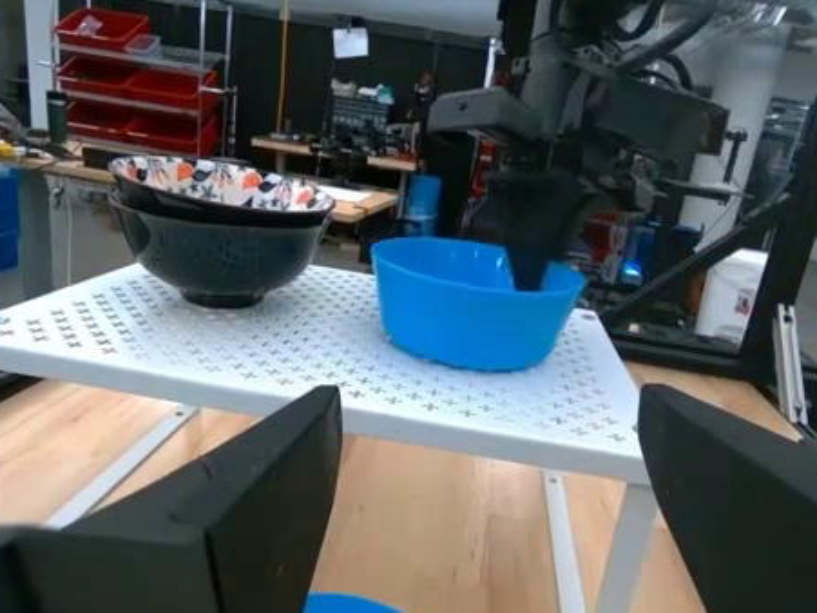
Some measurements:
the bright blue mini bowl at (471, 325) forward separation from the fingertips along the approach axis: 16.5 centimetres
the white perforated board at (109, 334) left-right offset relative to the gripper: left 16.6 centimetres
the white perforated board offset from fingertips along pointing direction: 15.4 centimetres
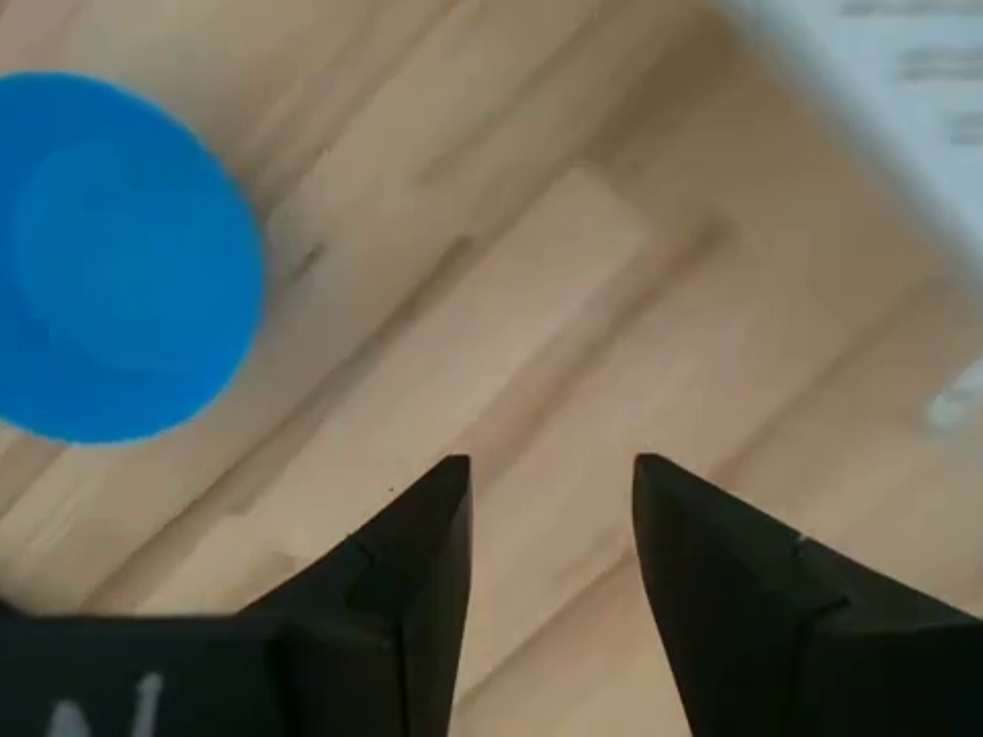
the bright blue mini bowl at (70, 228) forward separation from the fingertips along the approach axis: 15.6 centimetres
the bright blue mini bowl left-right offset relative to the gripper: left 17.3 centimetres
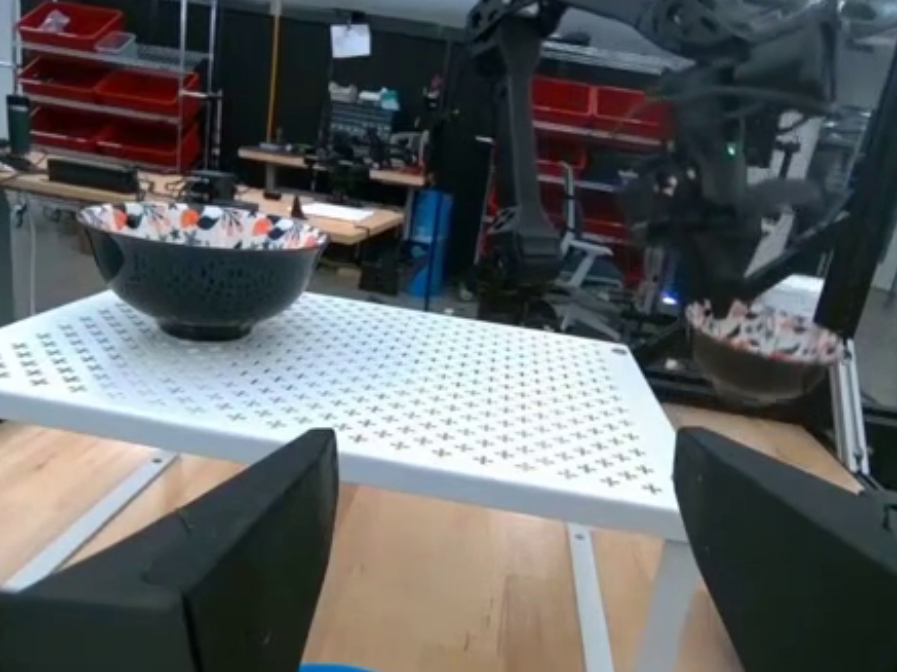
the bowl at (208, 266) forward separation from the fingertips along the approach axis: 18.9 centimetres
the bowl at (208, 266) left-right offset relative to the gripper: left 11.8 centimetres
